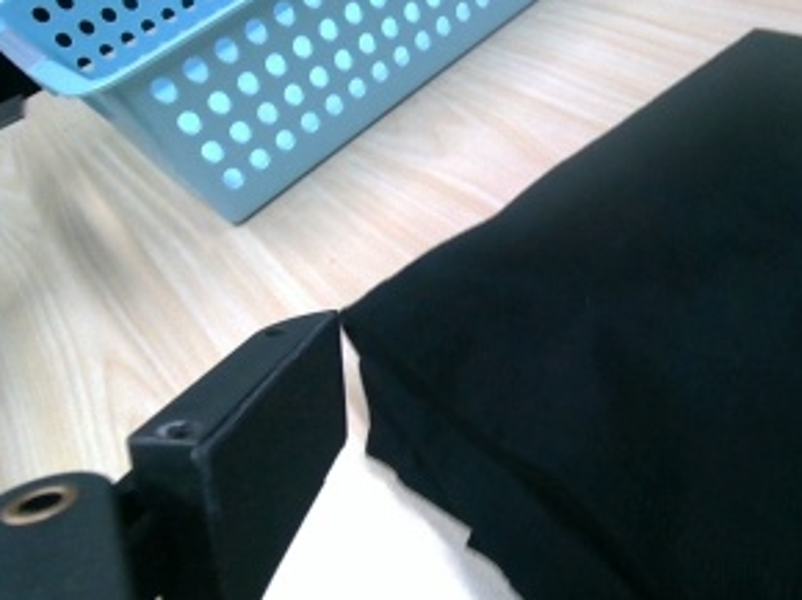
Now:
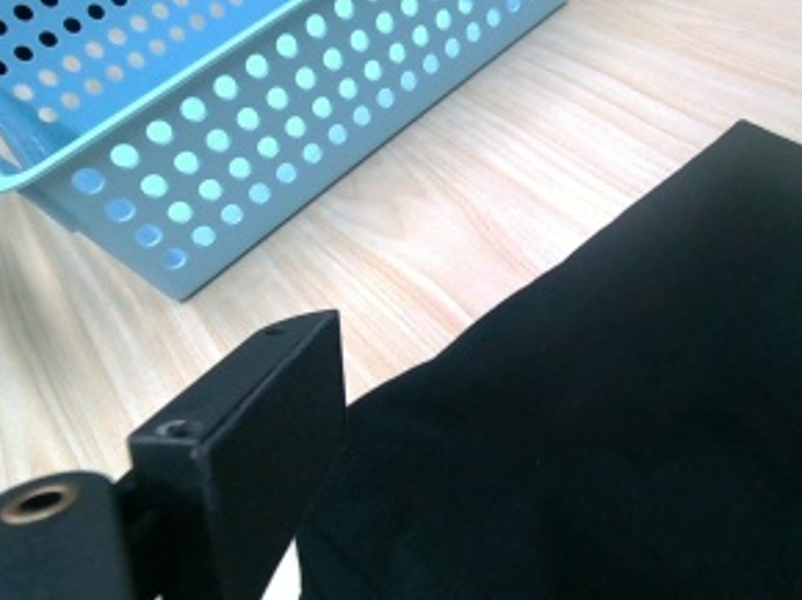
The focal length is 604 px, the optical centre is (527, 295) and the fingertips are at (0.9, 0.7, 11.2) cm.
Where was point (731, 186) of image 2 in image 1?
[740, 80]
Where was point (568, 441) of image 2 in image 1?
[615, 275]
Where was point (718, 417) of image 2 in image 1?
[754, 244]
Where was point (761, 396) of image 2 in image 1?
[793, 224]
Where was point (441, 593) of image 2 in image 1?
[505, 402]
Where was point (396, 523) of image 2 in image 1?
[460, 349]
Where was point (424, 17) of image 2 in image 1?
out of view
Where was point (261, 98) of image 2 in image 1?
[288, 45]
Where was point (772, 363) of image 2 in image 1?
[800, 198]
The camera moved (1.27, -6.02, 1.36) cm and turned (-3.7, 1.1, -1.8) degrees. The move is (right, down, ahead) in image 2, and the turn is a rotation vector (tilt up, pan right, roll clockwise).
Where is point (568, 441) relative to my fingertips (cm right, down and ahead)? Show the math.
In image 1: (615, 275)
Lens distortion: small
Corrected for the turn = (615, 275) rotated by (3.7, -1.1, 1.8) degrees = (605, 239)
Shift in y = 239 − 441 = -202 px
Pixels from centre = 239 − 295 = -56 px
Depth = (focal length × move down − pixels from centre × move ahead) ÷ shift = (604 × (-6.02) − (-56) × 1.36) ÷ (-202) = (-3636.08 − (-76.16)) ÷ (-202) = -3559.92 ÷ (-202) = 17.6 cm
Right of the camera = (x − centre x) × depth ÷ focal length = (568 − 527) × 17.6 ÷ 604 = 1.2 cm
Down from the camera = (y − centre y) × depth ÷ focal length = (441 − 295) × 17.6 ÷ 604 = 4.3 cm
From the fingertips = (right, down, depth) − fingertips = (1.2, 4.3, 17.6) − (0.9, 0.7, 11.2) = (0.3, 3.6, 6.4) cm
Between the fingers? no
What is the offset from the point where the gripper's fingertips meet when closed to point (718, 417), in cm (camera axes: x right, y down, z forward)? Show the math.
In image 1: (754, 244)
Lens distortion: small
Corrected for the turn = (754, 244) rotated by (3.7, -1.1, 1.8) degrees = (745, 212)
Shift in y = 212 − 417 = -205 px
Pixels from centre = 212 − 295 = -83 px
Depth = (focal length × move down − pixels from centre × move ahead) ÷ shift = (604 × (-6.02) − (-83) × 1.36) ÷ (-205) = (-3636.08 − (-112.88)) ÷ (-205) = -3523.2 ÷ (-205) = 17.2 cm
Right of the camera = (x − centre x) × depth ÷ focal length = (718 − 527) × 17.2 ÷ 604 = 5.4 cm
Down from the camera = (y − centre y) × depth ÷ focal length = (417 − 295) × 17.2 ÷ 604 = 3.5 cm
From the fingertips = (right, down, depth) − fingertips = (5.4, 3.5, 17.2) − (0.9, 0.7, 11.2) = (4.5, 2.8, 6.0) cm
Between the fingers? no
